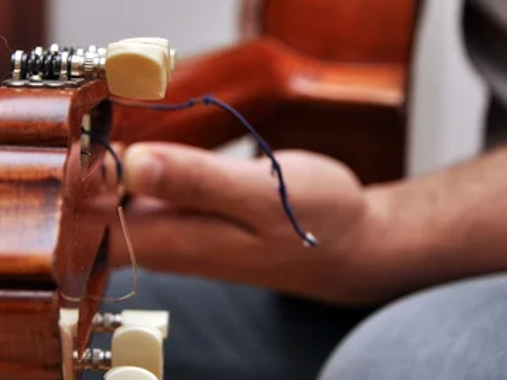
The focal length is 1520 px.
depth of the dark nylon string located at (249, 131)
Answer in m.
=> Roughly 0.385m.
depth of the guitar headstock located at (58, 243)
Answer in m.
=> Roughly 0.295m.
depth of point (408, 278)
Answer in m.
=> Roughly 0.486m.
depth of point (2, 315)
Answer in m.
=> Roughly 0.292m.
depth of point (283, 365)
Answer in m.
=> Roughly 0.543m.
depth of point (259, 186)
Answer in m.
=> Roughly 0.418m.
